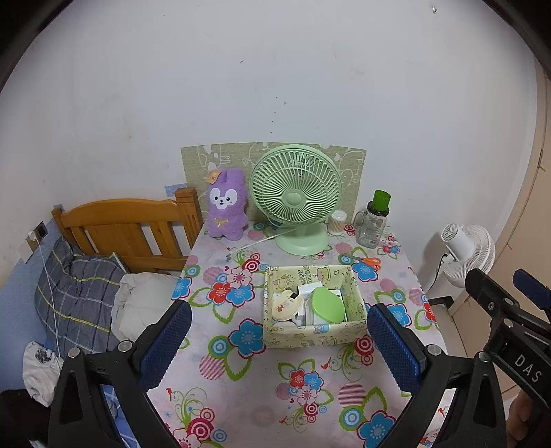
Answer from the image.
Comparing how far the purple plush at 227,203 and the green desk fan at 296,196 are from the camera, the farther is the purple plush.
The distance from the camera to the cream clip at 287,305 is 0.450 m.
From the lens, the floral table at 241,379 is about 0.349 m away.
